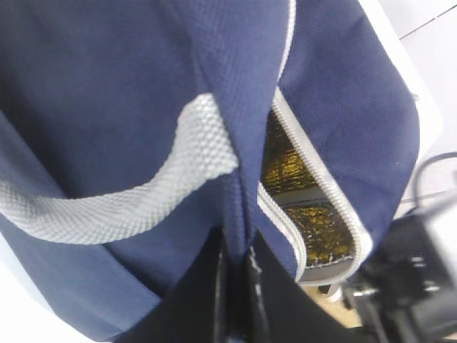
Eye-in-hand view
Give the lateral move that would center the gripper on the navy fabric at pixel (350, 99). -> right by 5.5 centimetres
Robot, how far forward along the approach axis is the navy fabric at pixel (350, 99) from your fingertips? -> 6.6 centimetres
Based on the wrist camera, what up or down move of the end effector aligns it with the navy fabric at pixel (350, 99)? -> up by 3.9 centimetres
